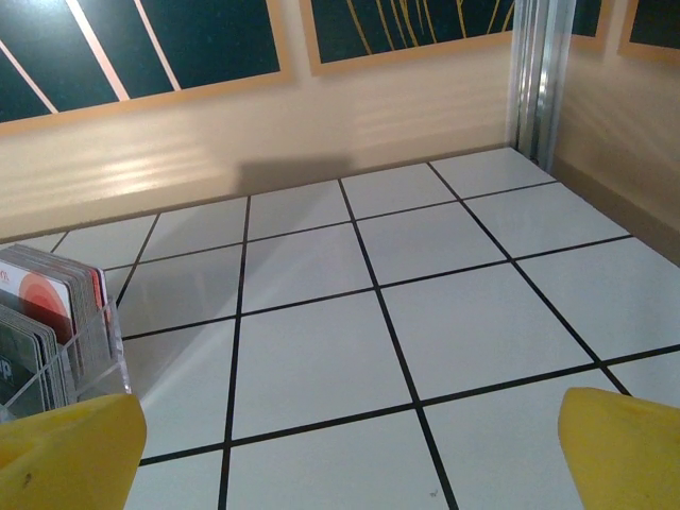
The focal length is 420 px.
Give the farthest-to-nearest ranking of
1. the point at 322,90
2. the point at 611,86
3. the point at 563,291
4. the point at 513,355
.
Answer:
the point at 322,90 → the point at 611,86 → the point at 563,291 → the point at 513,355

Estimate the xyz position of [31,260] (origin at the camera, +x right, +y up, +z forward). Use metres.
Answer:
(-0.175, -0.001, 0.235)

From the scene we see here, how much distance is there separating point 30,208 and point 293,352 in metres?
0.400

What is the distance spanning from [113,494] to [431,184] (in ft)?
1.267

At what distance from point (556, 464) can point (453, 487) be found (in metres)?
0.047

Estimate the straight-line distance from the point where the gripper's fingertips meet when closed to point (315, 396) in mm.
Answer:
144

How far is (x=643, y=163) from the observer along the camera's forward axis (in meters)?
0.355

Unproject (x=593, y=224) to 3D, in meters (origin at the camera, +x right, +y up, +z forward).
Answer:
(0.199, 0.027, 0.326)

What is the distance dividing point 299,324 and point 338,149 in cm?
26.6

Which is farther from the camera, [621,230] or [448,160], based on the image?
[448,160]

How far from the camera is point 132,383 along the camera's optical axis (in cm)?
25.8

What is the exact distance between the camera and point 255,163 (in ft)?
1.571

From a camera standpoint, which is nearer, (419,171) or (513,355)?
(513,355)

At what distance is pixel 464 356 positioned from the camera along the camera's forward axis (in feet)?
0.783

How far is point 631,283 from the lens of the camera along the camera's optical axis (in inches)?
10.54

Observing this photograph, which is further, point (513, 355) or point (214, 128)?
point (214, 128)

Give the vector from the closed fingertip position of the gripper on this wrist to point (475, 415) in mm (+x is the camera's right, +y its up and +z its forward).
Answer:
(65, -43, 114)

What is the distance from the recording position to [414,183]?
0.430 m

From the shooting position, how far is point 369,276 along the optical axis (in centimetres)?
31.2

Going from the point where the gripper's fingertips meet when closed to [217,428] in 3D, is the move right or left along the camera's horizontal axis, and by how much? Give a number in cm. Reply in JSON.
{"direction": "left", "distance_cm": 6.7}

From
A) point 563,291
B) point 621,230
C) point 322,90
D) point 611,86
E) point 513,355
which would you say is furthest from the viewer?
point 322,90

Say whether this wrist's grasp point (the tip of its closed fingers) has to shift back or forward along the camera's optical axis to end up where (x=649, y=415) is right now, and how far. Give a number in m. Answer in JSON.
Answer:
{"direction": "back", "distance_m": 0.019}

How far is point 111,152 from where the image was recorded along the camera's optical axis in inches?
17.79

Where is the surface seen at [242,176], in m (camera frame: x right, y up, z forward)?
(-0.112, 0.095, 0.484)

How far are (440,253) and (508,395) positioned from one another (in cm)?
13.2

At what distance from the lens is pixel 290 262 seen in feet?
1.124

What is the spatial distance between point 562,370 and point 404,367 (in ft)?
0.275
